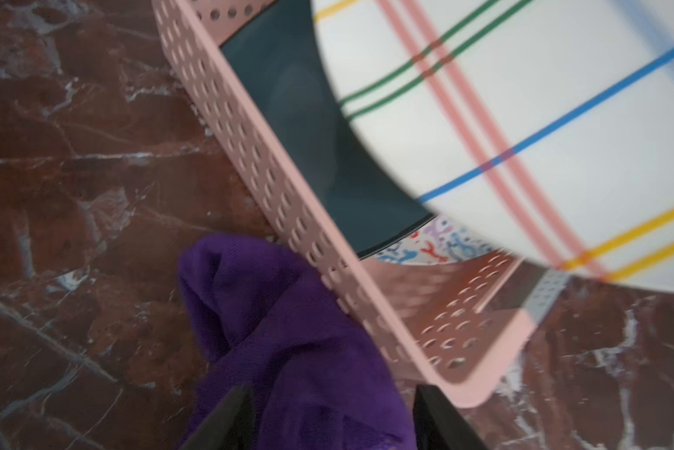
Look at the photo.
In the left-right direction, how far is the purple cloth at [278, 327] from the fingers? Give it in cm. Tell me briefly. Should be 2.7 cm to the left.
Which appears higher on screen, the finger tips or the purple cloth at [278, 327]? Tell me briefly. In the camera image, the purple cloth at [278, 327] appears higher than the finger tips.
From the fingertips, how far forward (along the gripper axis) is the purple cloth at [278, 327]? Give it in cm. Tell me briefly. About 4.9 cm along the axis.
